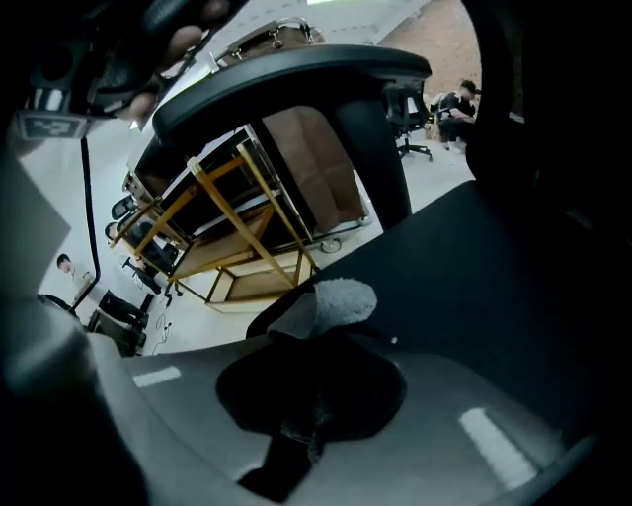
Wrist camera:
Depth-wise, which is further back, point (x=254, y=302) or point (x=265, y=162)?
point (x=254, y=302)
Which one is less deep in the scene, point (x=311, y=176) or point (x=258, y=152)?
point (x=258, y=152)
Of point (x=217, y=216) and point (x=250, y=248), which is a longer way from the camera?
point (x=217, y=216)
